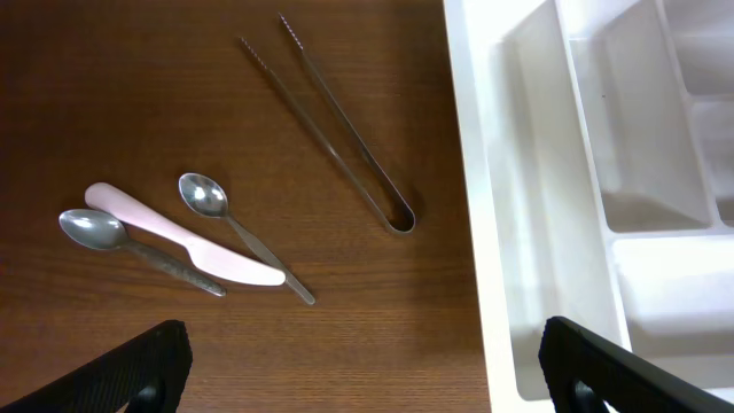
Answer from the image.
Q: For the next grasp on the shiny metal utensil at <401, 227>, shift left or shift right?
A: I'd say right.
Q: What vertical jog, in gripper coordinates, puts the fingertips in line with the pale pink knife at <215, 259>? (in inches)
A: In gripper coordinates, the vertical correction needed to align with the pale pink knife at <215, 259> is 3.5 inches down.
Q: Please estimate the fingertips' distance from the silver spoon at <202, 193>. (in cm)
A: Looks like 22.9 centimeters.
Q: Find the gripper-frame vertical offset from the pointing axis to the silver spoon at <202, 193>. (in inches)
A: The gripper's vertical error to the silver spoon at <202, 193>, expressed in its own frame, is 1.7 inches down.
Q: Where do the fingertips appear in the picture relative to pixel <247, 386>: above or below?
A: In the picture, the fingertips are above pixel <247, 386>.
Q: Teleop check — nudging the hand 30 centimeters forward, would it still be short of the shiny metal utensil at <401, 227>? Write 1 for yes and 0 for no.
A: 0
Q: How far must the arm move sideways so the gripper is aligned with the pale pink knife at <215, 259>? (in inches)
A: 4.6 inches left to line up with the pale pink knife at <215, 259>.
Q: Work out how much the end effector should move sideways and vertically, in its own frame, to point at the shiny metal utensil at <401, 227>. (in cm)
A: The sideways and vertical offset from the gripper's axis to the shiny metal utensil at <401, 227> is 2.7 centimeters right and 7.4 centimeters down.
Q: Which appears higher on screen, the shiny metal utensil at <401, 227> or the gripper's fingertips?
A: The shiny metal utensil at <401, 227> is higher in the photo.
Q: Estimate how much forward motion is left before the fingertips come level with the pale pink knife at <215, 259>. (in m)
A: Estimated 0.169 meters.
